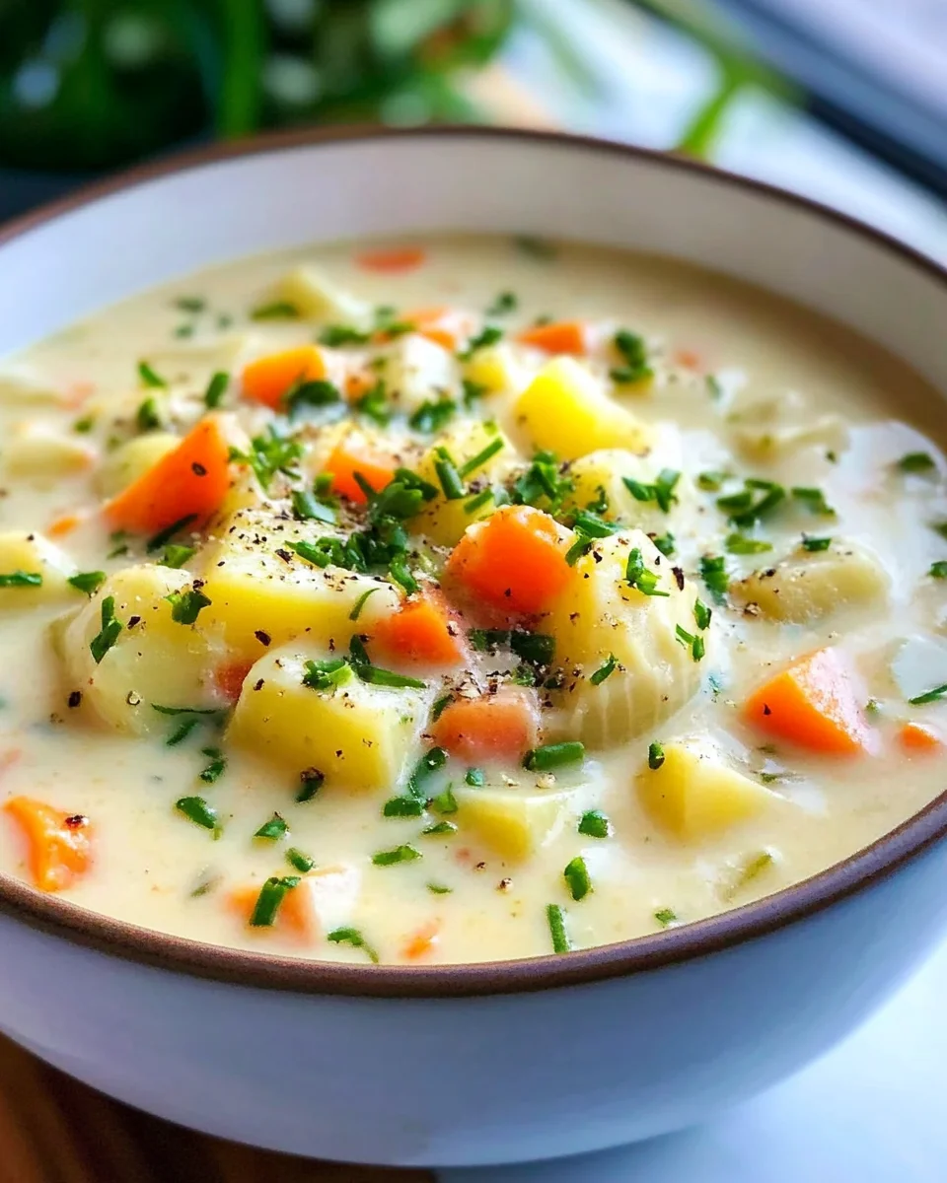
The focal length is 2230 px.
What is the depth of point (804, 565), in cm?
32.9
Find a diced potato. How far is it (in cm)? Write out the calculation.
Pixel: (625, 639)
Opposite edges: (609, 745), (637, 530)
Size in the image = sqrt((637 - 609)^2 + (745 - 530)^2) = 217 px
True size ≈ 3.0 cm
Depth = focal length * true size / size in the image = 2230 * 3.0 / 217 = 30.8 cm
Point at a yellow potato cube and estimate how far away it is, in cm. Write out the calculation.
Pixel: (283, 586)
Opposite edges: (202, 560), (392, 611)
Size in the image = sqrt((392 - 202)^2 + (611 - 560)^2) = 197 px
True size ≈ 2.7 cm
Depth = focal length * true size / size in the image = 2230 * 2.7 / 197 = 30.6 cm
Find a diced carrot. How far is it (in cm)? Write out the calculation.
Pixel: (813, 705)
Opposite edges: (752, 693), (864, 717)
Size in the image = sqrt((864 - 752)^2 + (717 - 693)^2) = 115 px
True size ≈ 1.6 cm
Depth = focal length * true size / size in the image = 2230 * 1.6 / 115 = 31.0 cm
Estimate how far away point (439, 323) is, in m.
0.392
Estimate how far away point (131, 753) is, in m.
0.304
